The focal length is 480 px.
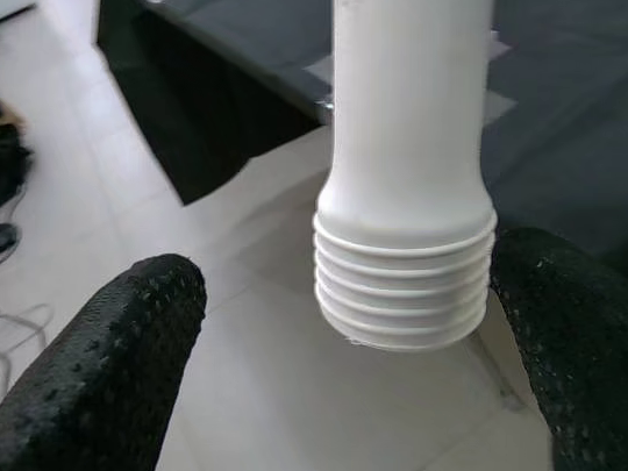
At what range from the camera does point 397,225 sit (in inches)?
3.35

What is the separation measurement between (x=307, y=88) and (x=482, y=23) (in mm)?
250

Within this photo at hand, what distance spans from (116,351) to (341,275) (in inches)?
1.71

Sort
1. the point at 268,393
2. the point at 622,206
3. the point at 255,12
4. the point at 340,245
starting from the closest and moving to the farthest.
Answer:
the point at 340,245 < the point at 622,206 < the point at 255,12 < the point at 268,393

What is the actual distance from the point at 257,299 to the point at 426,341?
0.941 metres

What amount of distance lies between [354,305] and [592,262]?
4.2 centimetres

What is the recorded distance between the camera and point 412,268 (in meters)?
0.087

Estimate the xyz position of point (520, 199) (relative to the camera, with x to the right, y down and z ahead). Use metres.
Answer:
(0.089, -0.016, 0.202)

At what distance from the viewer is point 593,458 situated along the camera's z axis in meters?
0.068

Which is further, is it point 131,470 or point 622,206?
point 622,206

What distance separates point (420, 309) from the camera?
91 mm

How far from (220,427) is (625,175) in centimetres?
83.0

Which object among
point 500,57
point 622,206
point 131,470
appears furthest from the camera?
point 500,57

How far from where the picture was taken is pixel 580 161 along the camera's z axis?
8.02 inches

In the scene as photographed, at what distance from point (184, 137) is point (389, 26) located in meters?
0.844

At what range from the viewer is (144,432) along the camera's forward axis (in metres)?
0.071

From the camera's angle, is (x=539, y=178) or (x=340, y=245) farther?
(x=539, y=178)

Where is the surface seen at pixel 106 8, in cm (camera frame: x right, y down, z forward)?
(-31.5, -34.5, 71.2)

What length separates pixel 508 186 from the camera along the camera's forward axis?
208 millimetres

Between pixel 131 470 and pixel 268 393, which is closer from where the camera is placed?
pixel 131 470

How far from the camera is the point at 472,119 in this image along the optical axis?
0.083 meters

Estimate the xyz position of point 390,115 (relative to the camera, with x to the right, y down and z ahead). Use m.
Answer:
(0.013, -0.020, 0.079)

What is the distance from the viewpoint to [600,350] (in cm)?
6.7
